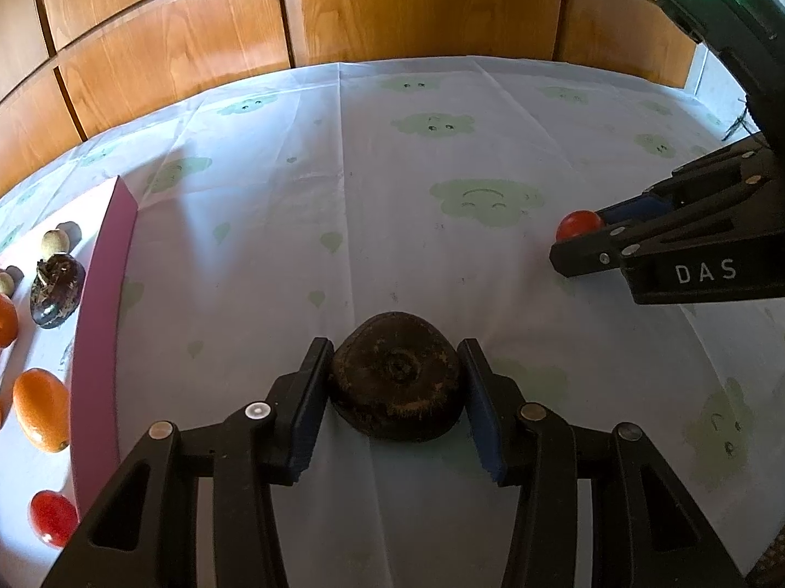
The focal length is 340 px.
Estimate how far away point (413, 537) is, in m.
0.079
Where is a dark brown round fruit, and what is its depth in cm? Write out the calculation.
Location: (394, 377)
Edge pixels: (329, 376), (461, 376)
Apparent size = 461 − 329 = 132 px
Physical size ≈ 4.0 cm
Depth = focal length × physical size / apparent size = 340 × 4.0 / 132 = 10.3 cm
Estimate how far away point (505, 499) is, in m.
0.087
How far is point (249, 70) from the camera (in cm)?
36.2
